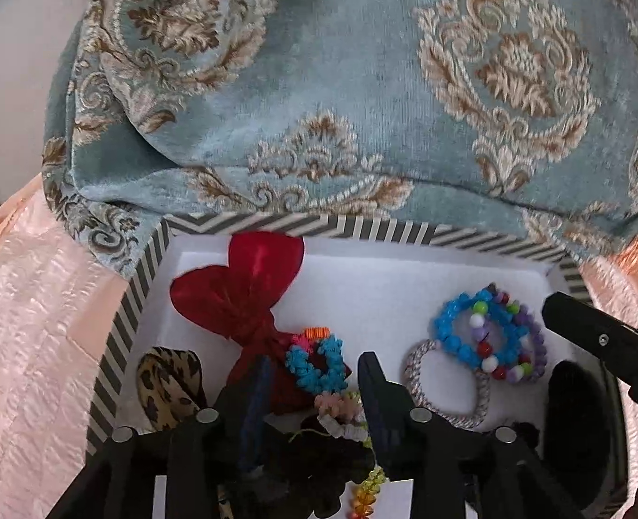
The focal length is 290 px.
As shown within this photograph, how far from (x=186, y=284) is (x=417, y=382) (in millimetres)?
139

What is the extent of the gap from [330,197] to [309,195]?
0.049 ft

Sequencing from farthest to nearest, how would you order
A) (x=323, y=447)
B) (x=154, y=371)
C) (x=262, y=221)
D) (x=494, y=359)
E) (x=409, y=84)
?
(x=409, y=84) → (x=262, y=221) → (x=494, y=359) → (x=323, y=447) → (x=154, y=371)

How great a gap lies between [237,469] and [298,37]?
26.4 cm

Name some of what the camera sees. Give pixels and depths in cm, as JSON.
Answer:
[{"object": "blue damask cushion", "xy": [363, 86], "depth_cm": 20.3}, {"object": "leopard-print bow", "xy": [169, 389], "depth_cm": 9.0}, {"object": "red bow", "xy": [240, 294], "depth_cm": 15.2}, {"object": "blue scrunchie", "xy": [315, 363], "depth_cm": 13.7}, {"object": "grey elastic", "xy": [448, 380], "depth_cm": 15.1}]

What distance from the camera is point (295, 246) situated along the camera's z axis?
17.0cm

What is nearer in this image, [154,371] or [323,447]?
[154,371]

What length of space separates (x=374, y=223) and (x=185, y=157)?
16.9 centimetres

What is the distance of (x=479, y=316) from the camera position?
166 mm

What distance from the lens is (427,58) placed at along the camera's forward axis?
0.186 m

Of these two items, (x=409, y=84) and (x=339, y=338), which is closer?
(x=339, y=338)

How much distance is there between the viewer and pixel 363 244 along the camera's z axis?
19.3cm

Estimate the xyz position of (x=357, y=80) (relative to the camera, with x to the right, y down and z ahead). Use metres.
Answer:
(0.031, -0.145, 0.201)

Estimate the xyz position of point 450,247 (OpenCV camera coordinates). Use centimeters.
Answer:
(9.5, -1.0, 19.4)

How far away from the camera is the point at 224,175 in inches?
8.79

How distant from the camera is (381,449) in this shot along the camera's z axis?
0.228 ft

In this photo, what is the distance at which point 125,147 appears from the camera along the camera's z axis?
212 millimetres

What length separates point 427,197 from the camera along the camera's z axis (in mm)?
225
